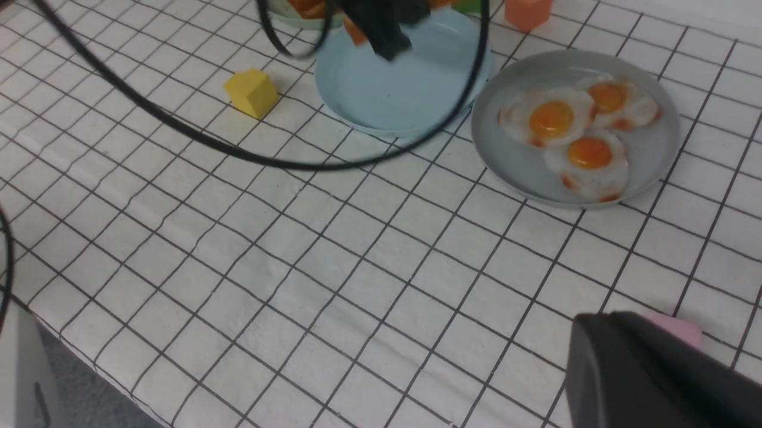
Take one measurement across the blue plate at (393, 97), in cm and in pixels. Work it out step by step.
Physical span ≈ 16.5 cm
Edge pixels: (320, 93), (472, 64)
Span in pixels = √((472 - 320)² + (93 - 64)²) = 155 px
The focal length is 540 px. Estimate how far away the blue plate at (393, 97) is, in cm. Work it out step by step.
Distance from the camera = focal length · physical span / span in pixels = 540 · 16.5 / 155 = 57.5 cm
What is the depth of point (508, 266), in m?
0.456
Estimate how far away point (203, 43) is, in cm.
66.1
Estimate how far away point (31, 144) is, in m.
0.613
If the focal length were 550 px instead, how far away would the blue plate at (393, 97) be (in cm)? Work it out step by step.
Distance from the camera = focal length · physical span / span in pixels = 550 · 16.5 / 155 = 58.5 cm
